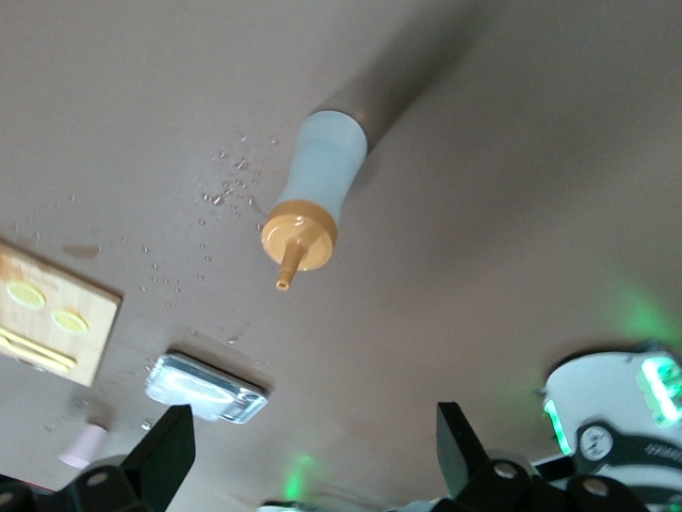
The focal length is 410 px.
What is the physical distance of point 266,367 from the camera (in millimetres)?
719

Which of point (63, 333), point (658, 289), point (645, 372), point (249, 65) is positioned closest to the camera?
point (249, 65)

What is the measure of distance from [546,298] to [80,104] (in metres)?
0.574

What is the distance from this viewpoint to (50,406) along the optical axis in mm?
986

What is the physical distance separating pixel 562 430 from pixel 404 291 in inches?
11.48

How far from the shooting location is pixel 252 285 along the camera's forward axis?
578mm

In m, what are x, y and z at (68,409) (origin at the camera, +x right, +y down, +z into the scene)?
(-0.660, 0.363, 0.980)

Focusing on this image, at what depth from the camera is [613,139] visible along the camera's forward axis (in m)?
0.370

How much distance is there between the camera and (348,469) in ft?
3.216

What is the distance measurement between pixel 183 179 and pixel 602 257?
19.00 inches

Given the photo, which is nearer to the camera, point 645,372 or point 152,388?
point 645,372

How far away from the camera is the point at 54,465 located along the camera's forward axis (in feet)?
4.305

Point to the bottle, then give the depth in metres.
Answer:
(317,187), 0.311 metres

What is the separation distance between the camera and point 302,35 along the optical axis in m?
0.351

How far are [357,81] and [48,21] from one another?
0.287 meters

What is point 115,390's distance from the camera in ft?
2.863

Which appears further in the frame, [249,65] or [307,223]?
[249,65]

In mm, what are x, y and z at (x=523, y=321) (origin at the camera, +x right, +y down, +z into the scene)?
(240, 85, 548)
